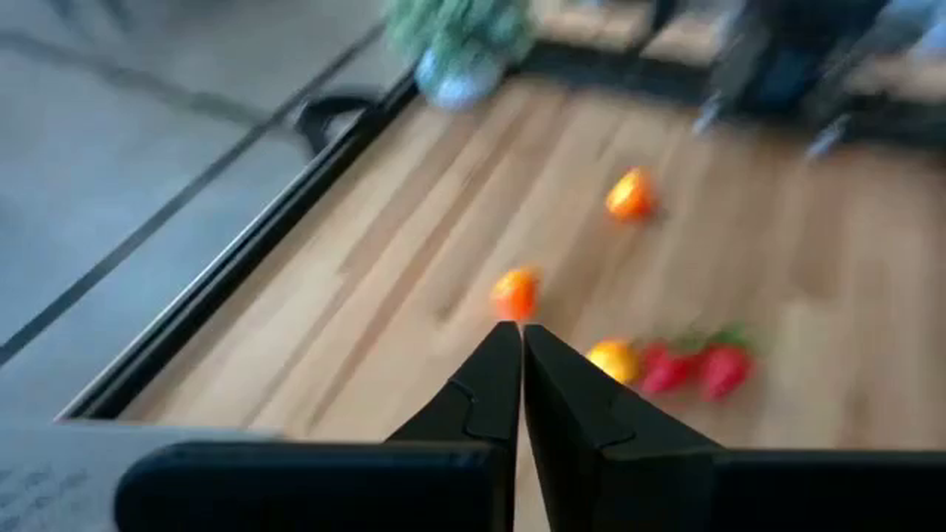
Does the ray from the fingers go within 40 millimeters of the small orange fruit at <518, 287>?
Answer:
no
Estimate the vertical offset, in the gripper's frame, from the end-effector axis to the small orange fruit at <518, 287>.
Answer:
79 millimeters down
